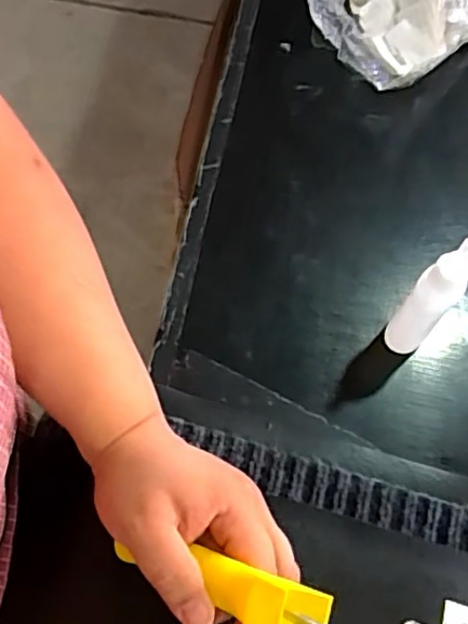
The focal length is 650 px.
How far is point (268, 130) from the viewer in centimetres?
56.4

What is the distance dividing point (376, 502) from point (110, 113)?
1498 millimetres

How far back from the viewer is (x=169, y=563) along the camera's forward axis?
305 millimetres

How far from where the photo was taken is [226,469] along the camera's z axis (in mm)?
349

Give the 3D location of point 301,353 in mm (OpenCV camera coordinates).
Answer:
(46, 31, 468)

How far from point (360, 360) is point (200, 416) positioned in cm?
12.3

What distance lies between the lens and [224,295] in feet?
1.59

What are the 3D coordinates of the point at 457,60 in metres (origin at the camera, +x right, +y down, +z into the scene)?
(0.196, -0.222, 0.605)

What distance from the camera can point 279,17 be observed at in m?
0.60

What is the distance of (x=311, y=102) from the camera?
1.912 ft

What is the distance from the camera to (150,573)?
0.31 meters

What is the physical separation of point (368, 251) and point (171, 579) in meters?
0.30

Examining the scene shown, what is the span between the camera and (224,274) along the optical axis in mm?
491

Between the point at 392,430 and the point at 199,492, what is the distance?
0.17 meters

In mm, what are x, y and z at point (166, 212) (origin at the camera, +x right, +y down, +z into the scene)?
(-162, -226, 1514)

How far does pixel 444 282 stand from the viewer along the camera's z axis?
1.342 ft
